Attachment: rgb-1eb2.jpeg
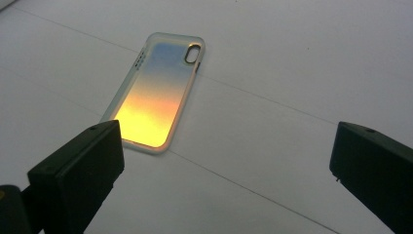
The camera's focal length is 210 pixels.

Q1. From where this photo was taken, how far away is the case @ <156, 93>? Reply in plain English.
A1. Close to 23.4 centimeters.

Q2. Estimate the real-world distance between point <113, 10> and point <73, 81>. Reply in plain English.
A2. They're about 13.4 centimeters apart.

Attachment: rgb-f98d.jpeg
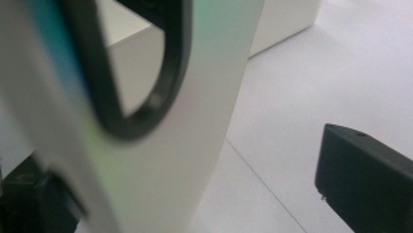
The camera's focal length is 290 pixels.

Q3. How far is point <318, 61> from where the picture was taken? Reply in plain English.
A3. The camera is 31.3 centimeters from point <318, 61>.

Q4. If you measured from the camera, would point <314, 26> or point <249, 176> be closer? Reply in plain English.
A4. point <249, 176>

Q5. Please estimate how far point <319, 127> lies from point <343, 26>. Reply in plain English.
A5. 15.0 centimeters or so.

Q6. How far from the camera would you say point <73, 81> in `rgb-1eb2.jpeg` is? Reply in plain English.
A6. The camera is 25.0 centimeters from point <73, 81> in `rgb-1eb2.jpeg`.

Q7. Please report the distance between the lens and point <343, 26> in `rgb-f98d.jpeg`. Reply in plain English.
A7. Point <343, 26> in `rgb-f98d.jpeg` sits about 34.5 centimeters away.

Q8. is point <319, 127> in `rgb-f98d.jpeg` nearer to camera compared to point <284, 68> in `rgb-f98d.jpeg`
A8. yep

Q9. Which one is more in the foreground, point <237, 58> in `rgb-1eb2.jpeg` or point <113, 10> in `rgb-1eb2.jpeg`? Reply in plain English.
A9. Point <237, 58> in `rgb-1eb2.jpeg` is in front.

